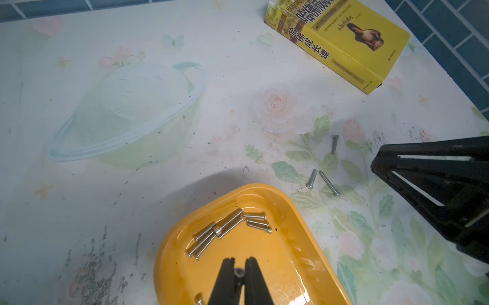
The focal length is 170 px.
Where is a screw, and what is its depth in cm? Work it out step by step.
Pixel: (309, 183)
Endpoints: (308, 188), (317, 170)
Size in the image = √((317 − 308)² + (188 − 170)²) = 20 px
Physical size ≈ 3.4 cm
Depth = focal length × physical size / size in the image = 170 × 3.4 / 20 = 28.9 cm
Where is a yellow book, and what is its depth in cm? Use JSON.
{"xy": [349, 37], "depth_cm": 34.3}
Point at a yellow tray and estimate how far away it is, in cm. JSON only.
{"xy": [301, 280], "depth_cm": 23.3}
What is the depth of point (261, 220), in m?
0.249
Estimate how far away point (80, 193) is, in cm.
23.9
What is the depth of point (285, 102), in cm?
32.6
